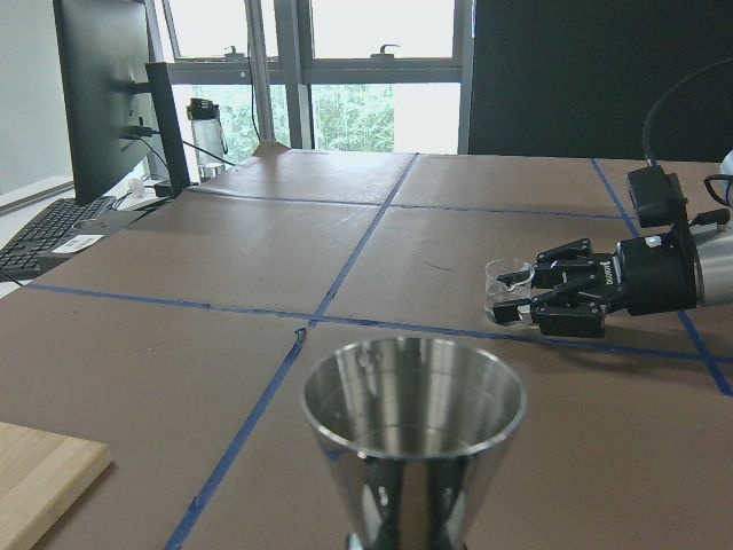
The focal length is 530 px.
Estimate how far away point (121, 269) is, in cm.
72.9
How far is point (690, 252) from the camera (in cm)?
46.0
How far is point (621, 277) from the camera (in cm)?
49.0
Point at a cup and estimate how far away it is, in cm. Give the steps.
Pixel: (499, 291)
Opposite edges: (486, 292), (530, 292)
Size in pixels = 530 − 486 = 44 px
Real size ≈ 4.6 cm
Distance from the camera = focal length × real size / size in pixels = 530 × 4.6 / 44 = 55.4 cm
